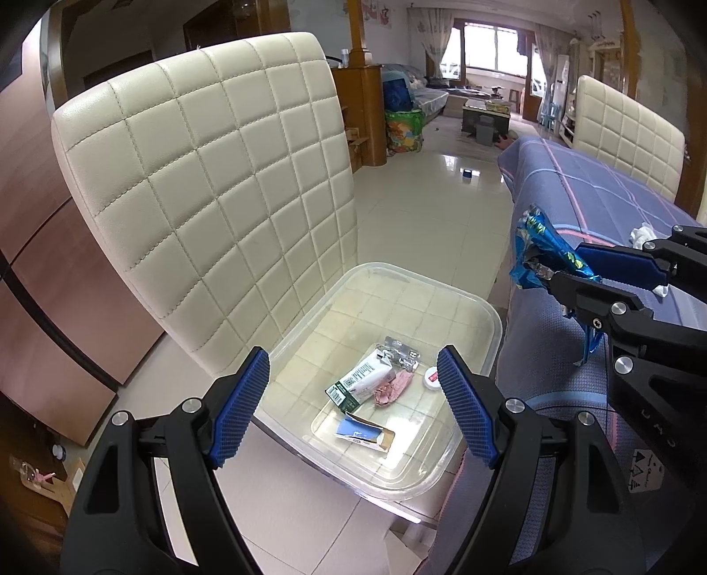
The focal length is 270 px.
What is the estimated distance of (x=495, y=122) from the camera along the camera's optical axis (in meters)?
2.393

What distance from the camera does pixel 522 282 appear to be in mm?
133

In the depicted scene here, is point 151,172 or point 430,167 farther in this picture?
point 430,167

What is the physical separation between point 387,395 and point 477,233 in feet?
4.295

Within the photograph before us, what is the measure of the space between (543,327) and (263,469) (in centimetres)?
88.6

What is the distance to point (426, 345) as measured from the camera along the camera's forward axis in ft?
1.507

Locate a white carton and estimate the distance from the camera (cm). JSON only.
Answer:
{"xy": [360, 383], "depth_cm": 37.3}

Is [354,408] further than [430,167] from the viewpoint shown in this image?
No

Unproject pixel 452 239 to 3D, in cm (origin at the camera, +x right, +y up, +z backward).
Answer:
(54.3, 24.1, -140.4)

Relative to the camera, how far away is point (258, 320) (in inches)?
14.81

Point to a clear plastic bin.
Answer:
(482, 310)

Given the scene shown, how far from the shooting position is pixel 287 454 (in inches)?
28.80

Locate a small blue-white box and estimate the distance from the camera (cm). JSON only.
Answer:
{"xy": [365, 436], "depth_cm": 36.3}

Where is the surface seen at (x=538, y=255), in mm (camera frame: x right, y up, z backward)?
(98, 15, -120)

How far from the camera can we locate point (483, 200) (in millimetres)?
1681

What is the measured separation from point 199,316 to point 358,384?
233 mm

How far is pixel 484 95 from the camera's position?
324.3 centimetres

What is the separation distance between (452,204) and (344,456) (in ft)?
5.467

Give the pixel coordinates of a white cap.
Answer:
[431, 378]

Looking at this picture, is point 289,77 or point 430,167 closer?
point 289,77

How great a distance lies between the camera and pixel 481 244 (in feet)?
4.462

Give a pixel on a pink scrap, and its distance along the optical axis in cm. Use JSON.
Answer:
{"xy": [391, 389], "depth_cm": 39.9}
